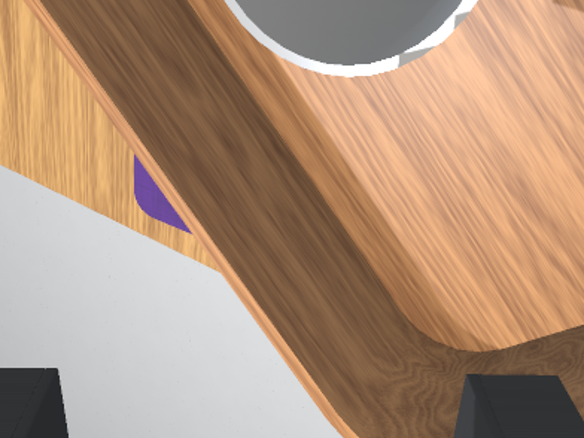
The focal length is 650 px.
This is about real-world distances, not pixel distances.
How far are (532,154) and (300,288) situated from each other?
106 millimetres

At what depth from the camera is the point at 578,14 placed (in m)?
0.222

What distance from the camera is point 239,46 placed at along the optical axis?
0.291 metres

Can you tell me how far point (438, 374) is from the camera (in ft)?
0.960

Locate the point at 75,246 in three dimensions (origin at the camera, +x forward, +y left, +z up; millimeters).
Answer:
(1531, 506, -64)

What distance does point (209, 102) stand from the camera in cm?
27.5

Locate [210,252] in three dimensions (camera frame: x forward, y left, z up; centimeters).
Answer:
(24.8, 3.1, -1.3)

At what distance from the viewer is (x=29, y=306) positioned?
1.735 meters

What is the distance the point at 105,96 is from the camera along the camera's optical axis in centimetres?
23.8

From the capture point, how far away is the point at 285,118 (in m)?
0.296

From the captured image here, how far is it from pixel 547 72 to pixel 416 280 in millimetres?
111

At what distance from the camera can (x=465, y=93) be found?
0.829 ft

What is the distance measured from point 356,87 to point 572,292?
124 millimetres

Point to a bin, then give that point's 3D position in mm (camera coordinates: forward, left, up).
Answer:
[473,185], at (268, -75, 14)
